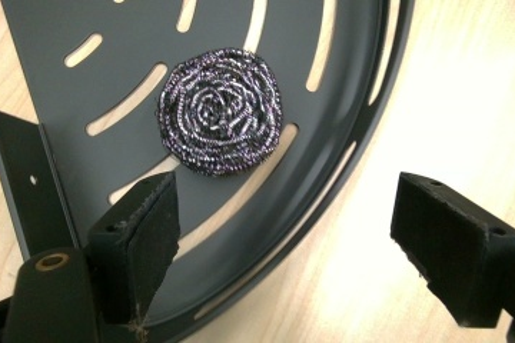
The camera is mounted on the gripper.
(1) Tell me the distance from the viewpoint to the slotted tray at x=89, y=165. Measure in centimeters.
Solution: 16.9 cm
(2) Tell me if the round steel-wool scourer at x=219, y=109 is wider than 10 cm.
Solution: no
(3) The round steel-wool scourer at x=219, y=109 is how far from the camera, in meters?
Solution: 0.131 m
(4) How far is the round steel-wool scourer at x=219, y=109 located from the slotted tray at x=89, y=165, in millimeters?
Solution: 88 mm
